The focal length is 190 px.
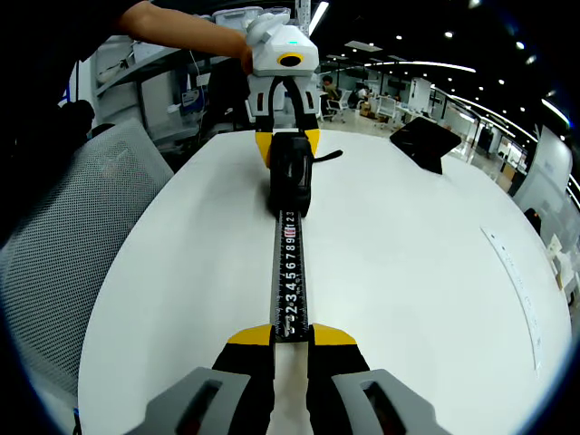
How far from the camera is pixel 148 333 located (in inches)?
4.45

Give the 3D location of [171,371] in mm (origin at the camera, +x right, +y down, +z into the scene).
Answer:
(-93, 108, 95)

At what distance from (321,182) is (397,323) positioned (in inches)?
8.74

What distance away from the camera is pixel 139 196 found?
0.25 metres

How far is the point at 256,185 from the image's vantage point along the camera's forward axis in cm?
28.1

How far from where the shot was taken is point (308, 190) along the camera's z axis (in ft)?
0.68

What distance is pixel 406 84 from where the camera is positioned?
3.42m

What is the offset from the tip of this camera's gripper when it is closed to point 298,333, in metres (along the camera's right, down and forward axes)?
(0.000, 0.007, -0.009)

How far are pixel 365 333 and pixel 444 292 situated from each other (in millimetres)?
108

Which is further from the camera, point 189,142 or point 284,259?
point 189,142

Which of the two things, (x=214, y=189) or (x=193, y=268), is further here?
(x=214, y=189)

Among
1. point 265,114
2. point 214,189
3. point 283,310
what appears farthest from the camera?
point 214,189

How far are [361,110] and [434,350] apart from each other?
5.32 metres

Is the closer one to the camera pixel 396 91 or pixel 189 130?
pixel 189 130

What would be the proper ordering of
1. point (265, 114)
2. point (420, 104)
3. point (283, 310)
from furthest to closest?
point (420, 104) > point (265, 114) > point (283, 310)

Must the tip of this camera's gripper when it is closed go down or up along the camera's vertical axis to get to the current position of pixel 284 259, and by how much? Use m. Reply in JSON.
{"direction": "up", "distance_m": 0.037}

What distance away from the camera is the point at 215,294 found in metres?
0.15

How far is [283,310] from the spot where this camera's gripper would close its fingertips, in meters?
0.01

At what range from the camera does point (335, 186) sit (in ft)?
0.92

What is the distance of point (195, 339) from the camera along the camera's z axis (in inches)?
4.68

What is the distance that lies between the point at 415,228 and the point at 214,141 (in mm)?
509

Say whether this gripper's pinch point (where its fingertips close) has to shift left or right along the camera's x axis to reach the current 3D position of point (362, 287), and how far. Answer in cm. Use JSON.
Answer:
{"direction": "right", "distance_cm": 5.9}

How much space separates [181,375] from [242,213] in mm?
189

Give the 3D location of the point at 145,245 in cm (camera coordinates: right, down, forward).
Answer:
(-18.2, 1.8, 18.6)

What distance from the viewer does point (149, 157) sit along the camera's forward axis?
10.69 inches

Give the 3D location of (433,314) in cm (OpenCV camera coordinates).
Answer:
(13.5, 8.0, 13.5)

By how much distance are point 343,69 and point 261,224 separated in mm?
5810
